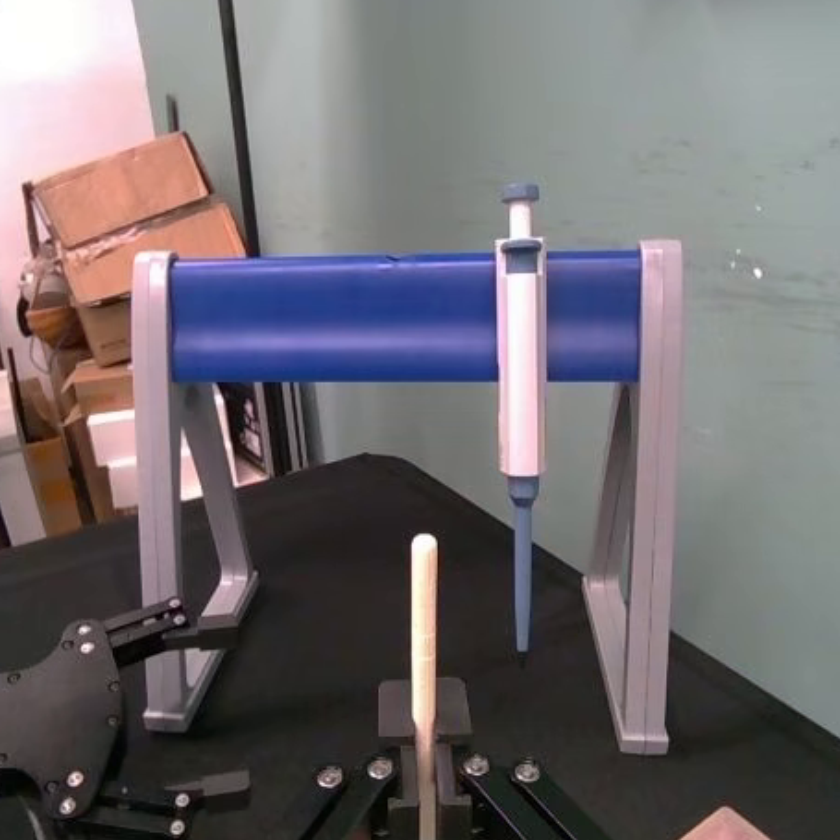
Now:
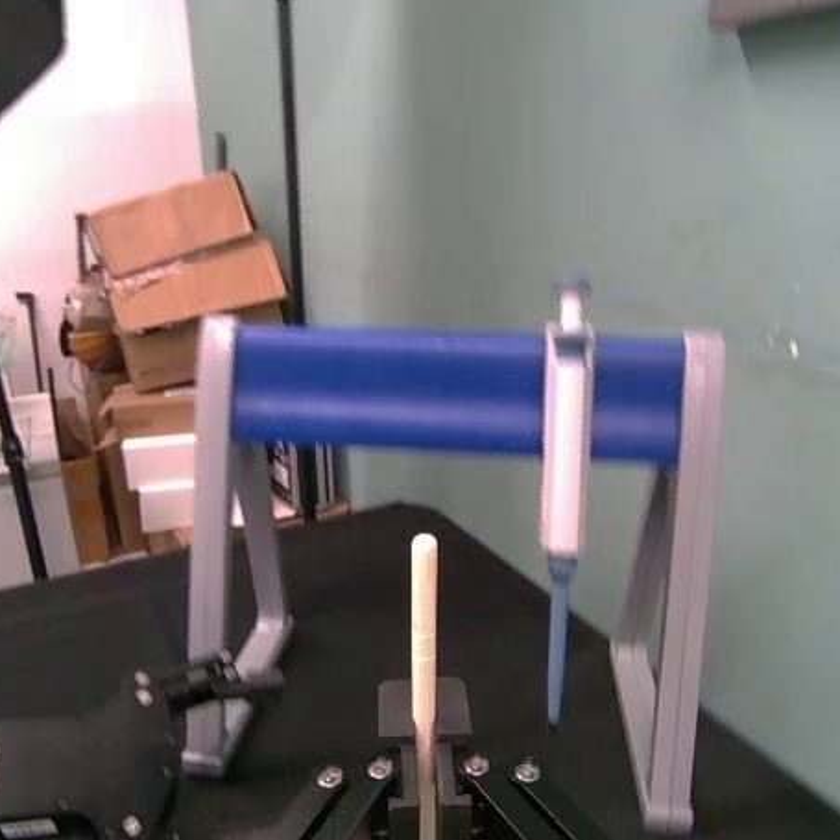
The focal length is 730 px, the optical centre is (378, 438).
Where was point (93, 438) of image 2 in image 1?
[58, 417]
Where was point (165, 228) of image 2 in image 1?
[116, 194]
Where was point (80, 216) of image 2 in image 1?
[27, 186]
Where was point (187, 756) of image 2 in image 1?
[148, 713]
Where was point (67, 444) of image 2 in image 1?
[33, 425]
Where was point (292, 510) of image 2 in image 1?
[265, 476]
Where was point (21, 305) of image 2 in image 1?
out of view
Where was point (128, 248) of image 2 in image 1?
[79, 217]
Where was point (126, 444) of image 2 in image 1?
[91, 419]
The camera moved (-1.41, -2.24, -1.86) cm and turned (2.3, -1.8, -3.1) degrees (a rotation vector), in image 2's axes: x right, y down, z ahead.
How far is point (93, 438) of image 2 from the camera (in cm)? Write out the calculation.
Same point in image 1: (58, 417)
Lens distortion: small
With the camera's turn undone = (58, 417) rotated by (-2.3, 1.8, 3.1) degrees = (86, 430)
Shift in y = 430 - 438 = -8 px, too small to triangulate
Depth by eye ≈ 226.4 cm
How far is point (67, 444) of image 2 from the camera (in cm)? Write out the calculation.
Same point in image 1: (33, 425)
Lens distortion: small
With the camera's turn undone = (33, 425) rotated by (-2.3, 1.8, 3.1) degrees = (61, 437)
Shift in y = 437 - 444 = -7 px, too small to triangulate
Depth by eye ≈ 225.7 cm
